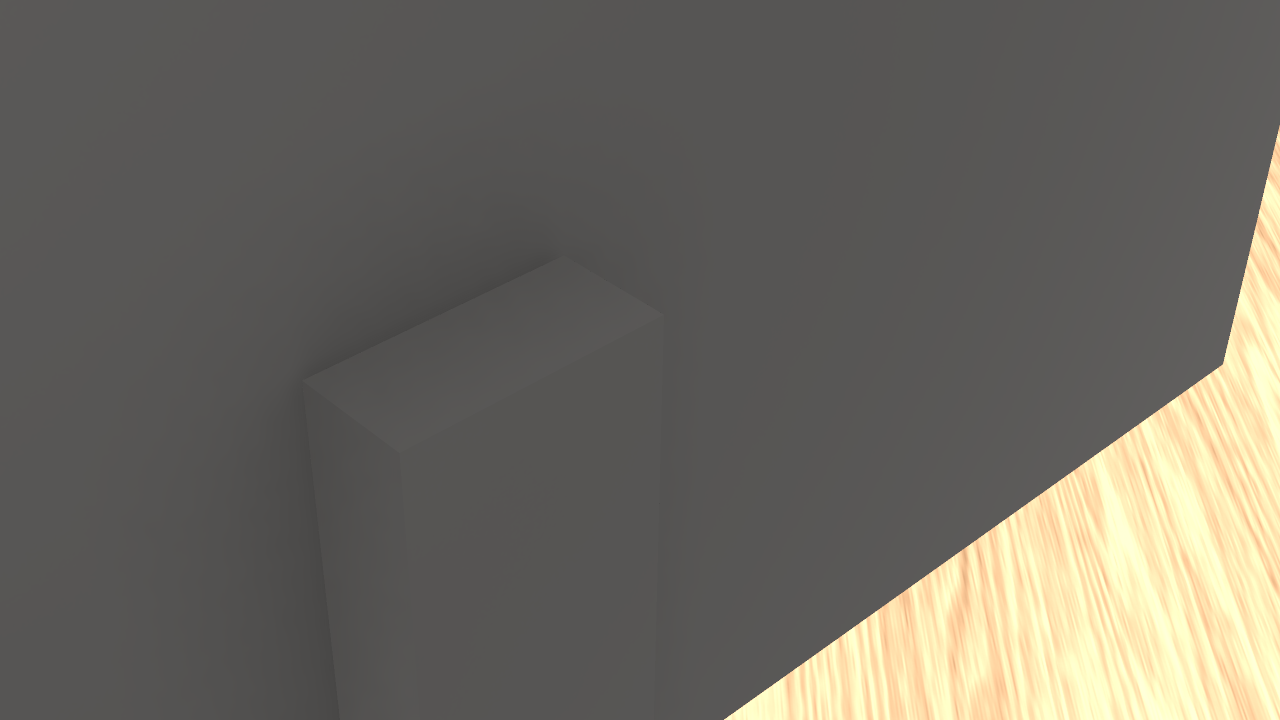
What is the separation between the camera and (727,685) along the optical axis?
436 mm

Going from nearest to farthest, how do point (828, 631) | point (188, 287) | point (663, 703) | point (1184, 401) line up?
point (188, 287), point (663, 703), point (828, 631), point (1184, 401)

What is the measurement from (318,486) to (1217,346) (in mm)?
335

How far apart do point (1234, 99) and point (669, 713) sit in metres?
0.22

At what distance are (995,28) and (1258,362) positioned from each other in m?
0.44

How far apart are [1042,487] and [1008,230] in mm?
102

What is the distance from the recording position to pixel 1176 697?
630 mm

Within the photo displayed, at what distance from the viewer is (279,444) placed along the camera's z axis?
0.981 ft

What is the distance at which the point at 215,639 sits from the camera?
30.8cm

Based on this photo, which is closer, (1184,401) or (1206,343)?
(1206,343)

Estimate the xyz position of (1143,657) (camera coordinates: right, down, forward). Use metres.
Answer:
(0.173, 0.102, 0.645)

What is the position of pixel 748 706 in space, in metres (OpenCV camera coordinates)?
(0.036, 0.115, 0.624)

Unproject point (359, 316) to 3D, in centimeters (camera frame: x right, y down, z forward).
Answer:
(-4.5, -0.7, 29.9)

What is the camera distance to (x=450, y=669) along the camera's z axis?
312 mm

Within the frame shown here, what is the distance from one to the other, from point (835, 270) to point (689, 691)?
104 mm

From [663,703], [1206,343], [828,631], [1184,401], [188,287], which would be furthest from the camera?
[1184,401]

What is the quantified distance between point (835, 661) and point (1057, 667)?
0.08 meters

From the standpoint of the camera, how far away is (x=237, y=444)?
0.29 metres

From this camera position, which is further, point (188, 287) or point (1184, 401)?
point (1184, 401)

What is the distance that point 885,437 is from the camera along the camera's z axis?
0.44 meters

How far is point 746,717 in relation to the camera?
2.033 ft

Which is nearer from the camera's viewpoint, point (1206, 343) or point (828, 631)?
point (828, 631)

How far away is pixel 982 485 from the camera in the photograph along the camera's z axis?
484mm
